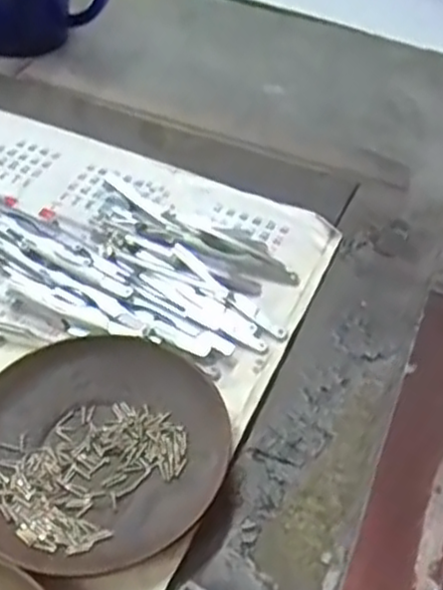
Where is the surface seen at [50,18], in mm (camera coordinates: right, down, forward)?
(-136, -219, 583)

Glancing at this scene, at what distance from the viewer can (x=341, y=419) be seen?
35.9cm

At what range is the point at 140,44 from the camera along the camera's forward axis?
24.13 inches

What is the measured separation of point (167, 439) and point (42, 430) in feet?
0.189

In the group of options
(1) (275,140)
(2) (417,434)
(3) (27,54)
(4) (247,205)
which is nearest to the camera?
(2) (417,434)

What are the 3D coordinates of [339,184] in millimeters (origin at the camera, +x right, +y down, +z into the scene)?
(79, -74, 492)

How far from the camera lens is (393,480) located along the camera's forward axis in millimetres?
344

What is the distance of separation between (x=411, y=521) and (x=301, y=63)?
0.403 meters

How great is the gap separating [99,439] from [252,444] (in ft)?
0.233

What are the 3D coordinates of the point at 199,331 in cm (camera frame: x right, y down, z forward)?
(-1.1, 1.9, 38.2)

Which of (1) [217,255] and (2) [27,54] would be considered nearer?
(1) [217,255]

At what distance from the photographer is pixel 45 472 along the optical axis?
32.4cm

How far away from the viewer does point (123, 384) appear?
35.5cm

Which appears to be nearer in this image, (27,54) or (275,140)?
(275,140)

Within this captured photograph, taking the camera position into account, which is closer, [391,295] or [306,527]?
[306,527]

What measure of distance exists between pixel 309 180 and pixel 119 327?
7.43 inches

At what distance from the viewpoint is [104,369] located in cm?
35.9

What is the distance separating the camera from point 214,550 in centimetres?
31.2

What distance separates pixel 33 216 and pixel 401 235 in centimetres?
22.6

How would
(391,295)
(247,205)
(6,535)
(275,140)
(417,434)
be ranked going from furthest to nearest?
(275,140) > (247,205) > (391,295) > (417,434) > (6,535)

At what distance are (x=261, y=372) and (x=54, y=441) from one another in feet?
0.344

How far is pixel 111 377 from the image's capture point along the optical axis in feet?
1.173

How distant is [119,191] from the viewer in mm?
461
